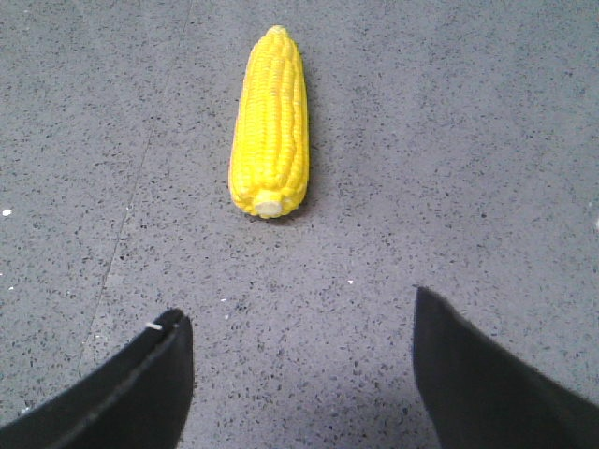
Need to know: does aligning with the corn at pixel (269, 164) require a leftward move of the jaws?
Yes
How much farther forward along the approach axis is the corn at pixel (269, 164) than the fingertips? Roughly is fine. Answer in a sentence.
The approach-axis offset between the TCP and the corn at pixel (269, 164) is 17 centimeters.
